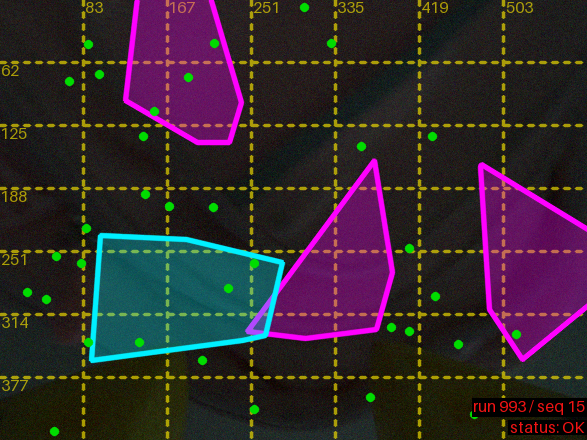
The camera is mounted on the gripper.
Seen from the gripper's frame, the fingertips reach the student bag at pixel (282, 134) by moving zero inches right, one inch up and three inches forward.
